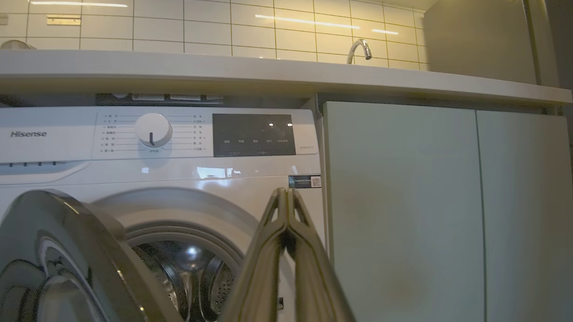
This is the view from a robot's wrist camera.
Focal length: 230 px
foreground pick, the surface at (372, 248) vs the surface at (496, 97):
the surface at (372, 248)
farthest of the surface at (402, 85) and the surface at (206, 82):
the surface at (402, 85)
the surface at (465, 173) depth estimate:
0.507 m
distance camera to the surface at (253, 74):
0.386 m
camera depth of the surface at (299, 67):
0.407 m
